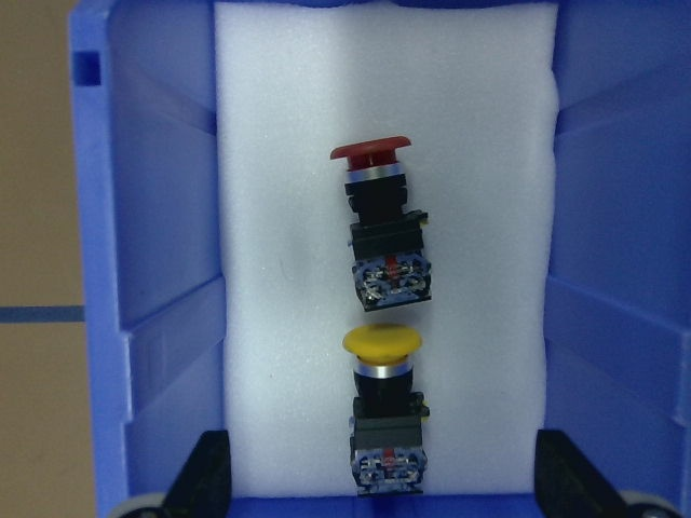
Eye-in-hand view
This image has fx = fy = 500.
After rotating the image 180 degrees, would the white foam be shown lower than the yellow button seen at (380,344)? Yes.
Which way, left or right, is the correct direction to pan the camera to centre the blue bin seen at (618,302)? Right.
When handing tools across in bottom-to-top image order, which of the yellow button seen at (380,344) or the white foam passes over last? The white foam.
